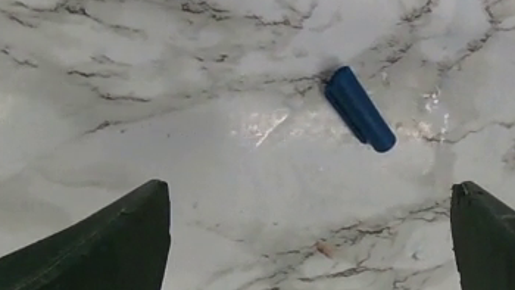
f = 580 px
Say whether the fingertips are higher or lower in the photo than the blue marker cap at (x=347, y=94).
lower
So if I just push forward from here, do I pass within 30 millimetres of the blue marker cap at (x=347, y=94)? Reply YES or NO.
NO
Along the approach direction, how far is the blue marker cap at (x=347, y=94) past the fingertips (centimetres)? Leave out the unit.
7.9
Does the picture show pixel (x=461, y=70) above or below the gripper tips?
above
